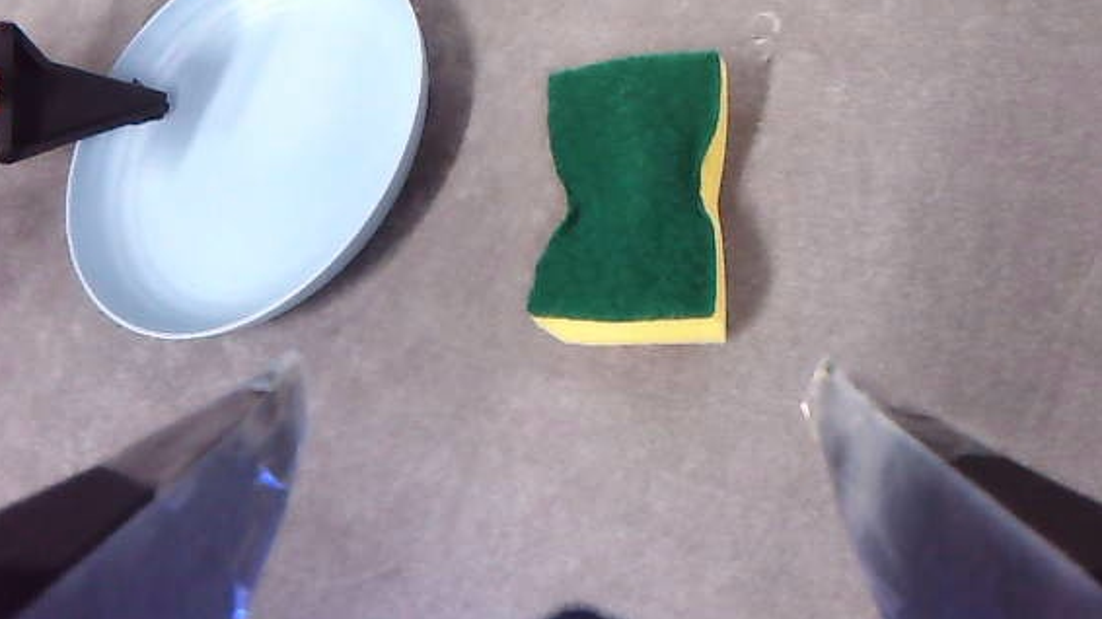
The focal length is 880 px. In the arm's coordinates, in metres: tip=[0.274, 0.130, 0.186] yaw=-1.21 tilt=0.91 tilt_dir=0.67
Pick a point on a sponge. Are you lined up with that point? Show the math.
Sponge: pixel (633, 267)
Spot straight below the gripper: (759, 536)
Error right in the picture ~ -0.027 m
Error up in the picture ~ 0.080 m
Picture right, in the arm's axes = (cos(yaw), sin(yaw)) = (cos(-1.21), sin(-1.21)) = (0.353, -0.936)
Picture up, in the arm's axes = (-sin(yaw), cos(yaw)) = (0.936, 0.353)
Move = error right * picture right + error up * picture up = -0.027 * (0.353, -0.936) + 0.080 * (0.936, 0.353) = (0.065, 0.054) m
New position = tip + move = (0.274, 0.130) + (0.065, 0.054) = (0.339, 0.184) m
Distance to move = sqrt(0.065**2 + 0.054**2) = 0.085 m
Lined up (within 0.02 m)? 0.085 >= 0.02, so no
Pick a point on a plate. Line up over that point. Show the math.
Plate: pixel (213, 213)
Spot straight below the gripper: (759, 536)
Error right in the picture ~ -0.244 m
Error up in the picture ~ 0.154 m
Picture right, in the arm's axes = (cos(yaw), sin(yaw)) = (cos(-1.21), sin(-1.21)) = (0.353, -0.936)
Picture up, in the arm's axes = (-sin(yaw), cos(yaw)) = (0.936, 0.353)
Move = error right * picture right + error up * picture up = -0.244 * (0.353, -0.936) + 0.154 * (0.936, 0.353) = (0.058, 0.283) m
New position = tip + move = (0.274, 0.130) + (0.058, 0.283) = (0.332, 0.413) m
Distance to move = sqrt(0.058**2 + 0.283**2) = 0.289 m
Lined up already (within 0.02 m)? 0.289 >= 0.02, so no
